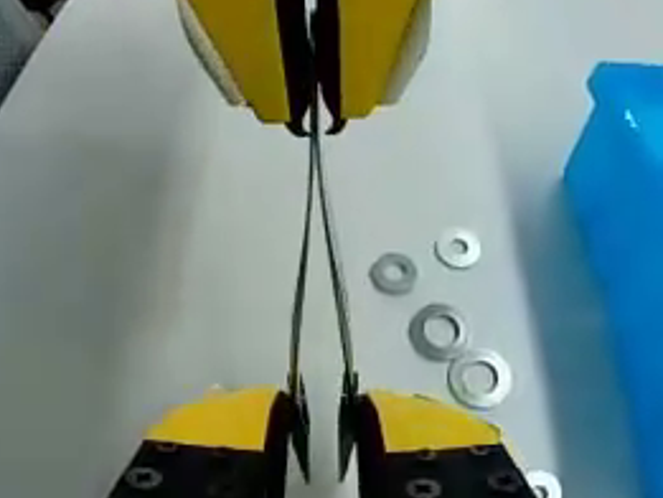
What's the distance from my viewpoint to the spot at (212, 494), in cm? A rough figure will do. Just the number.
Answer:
7
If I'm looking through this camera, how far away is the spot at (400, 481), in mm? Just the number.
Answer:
80
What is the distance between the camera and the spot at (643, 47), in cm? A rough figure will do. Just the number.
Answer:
26
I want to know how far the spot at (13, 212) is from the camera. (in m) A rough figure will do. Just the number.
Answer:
0.18
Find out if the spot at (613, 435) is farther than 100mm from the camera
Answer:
yes
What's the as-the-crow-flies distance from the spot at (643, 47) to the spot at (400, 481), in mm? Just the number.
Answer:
292
